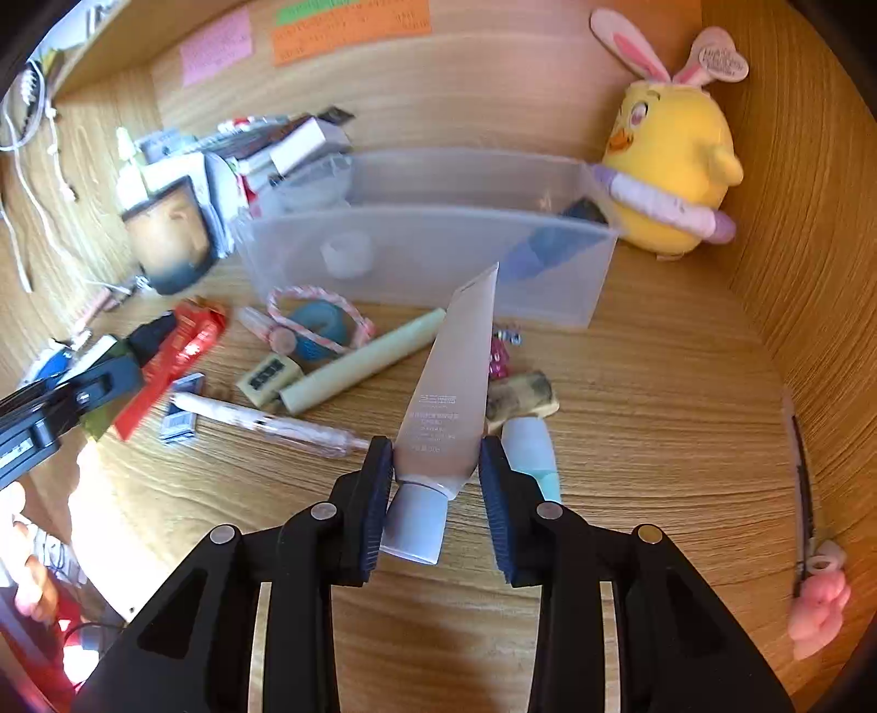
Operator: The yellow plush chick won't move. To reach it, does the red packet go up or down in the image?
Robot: Up.
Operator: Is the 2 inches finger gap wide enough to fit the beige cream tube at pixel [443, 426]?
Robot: Yes.
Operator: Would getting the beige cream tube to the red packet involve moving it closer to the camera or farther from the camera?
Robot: Farther.
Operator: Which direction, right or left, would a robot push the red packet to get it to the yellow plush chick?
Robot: Right.
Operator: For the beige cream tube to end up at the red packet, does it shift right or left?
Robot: Left.
